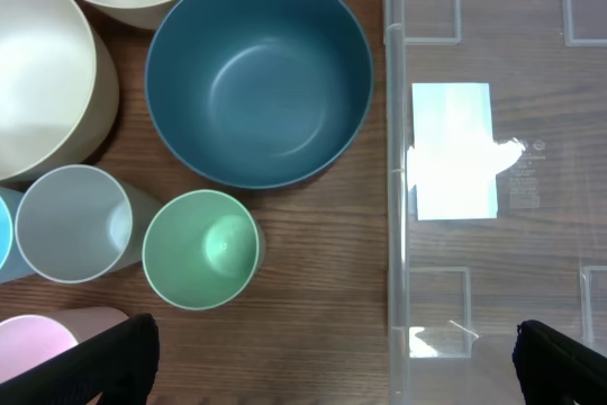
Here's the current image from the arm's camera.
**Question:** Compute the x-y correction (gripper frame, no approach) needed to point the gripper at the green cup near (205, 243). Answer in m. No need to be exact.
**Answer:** Left by 0.12 m and down by 0.10 m.

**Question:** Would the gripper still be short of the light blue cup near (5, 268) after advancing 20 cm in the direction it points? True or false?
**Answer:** False.

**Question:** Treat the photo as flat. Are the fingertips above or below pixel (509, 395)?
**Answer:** Above.

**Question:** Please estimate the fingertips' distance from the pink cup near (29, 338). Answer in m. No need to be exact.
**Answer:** 0.28 m.

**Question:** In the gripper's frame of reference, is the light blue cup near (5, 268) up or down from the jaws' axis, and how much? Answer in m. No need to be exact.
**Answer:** Down by 0.07 m.

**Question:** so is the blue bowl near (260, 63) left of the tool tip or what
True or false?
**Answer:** True.

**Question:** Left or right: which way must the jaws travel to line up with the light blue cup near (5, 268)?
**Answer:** Left.

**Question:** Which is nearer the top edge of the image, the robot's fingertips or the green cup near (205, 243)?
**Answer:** The green cup near (205, 243).

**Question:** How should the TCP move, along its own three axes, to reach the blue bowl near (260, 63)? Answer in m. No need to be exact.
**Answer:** Left by 0.07 m, up by 0.04 m and forward by 0.28 m.

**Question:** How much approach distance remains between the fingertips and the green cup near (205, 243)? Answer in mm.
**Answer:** 195 mm.

